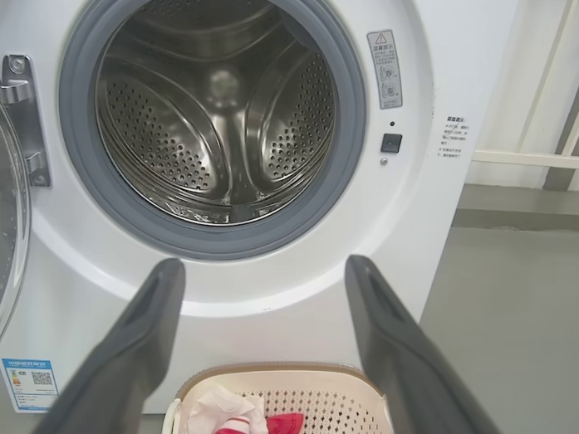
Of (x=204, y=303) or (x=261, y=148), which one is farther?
(x=261, y=148)

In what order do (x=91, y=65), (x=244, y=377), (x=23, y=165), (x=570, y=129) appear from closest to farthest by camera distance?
(x=23, y=165) → (x=91, y=65) → (x=244, y=377) → (x=570, y=129)

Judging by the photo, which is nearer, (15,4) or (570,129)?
(15,4)

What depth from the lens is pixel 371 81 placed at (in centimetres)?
45.8

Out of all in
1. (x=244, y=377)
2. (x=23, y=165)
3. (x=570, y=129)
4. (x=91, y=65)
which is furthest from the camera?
(x=570, y=129)

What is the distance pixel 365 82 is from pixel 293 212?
0.176 meters

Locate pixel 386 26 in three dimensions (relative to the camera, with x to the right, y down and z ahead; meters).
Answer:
(0.103, -0.200, 0.435)

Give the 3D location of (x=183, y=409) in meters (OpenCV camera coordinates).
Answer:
(-0.140, 0.257, 0.514)

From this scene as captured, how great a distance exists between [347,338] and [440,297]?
1.844ft

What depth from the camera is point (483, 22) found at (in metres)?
0.429

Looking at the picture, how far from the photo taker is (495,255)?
51.91 inches

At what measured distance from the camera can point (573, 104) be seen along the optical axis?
1.667m

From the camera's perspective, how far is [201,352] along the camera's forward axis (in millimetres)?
568

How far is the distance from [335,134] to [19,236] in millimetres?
345

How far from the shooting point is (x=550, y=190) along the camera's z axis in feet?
5.764

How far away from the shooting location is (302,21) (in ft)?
1.384

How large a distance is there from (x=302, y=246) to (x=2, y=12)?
1.369ft

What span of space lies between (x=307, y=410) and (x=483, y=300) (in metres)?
0.666

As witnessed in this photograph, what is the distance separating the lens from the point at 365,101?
1.545 feet

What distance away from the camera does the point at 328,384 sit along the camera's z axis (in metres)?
0.600

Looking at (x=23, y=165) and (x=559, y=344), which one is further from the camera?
(x=559, y=344)

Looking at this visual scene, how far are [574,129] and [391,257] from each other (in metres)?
1.575

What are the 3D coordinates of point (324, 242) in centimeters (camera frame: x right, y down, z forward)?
(4.7, 3.6, 53.7)
